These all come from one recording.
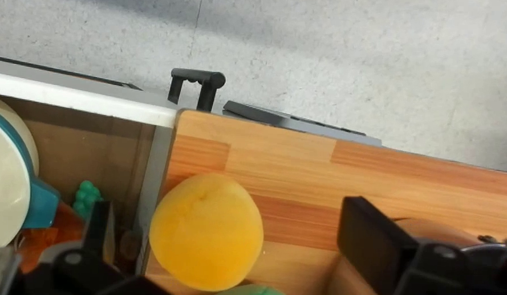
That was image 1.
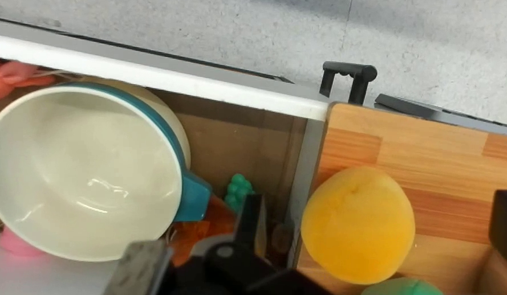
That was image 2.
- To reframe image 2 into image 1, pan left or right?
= right
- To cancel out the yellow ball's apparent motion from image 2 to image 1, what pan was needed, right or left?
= left
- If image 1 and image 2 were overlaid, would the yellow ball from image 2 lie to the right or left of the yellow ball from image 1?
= right
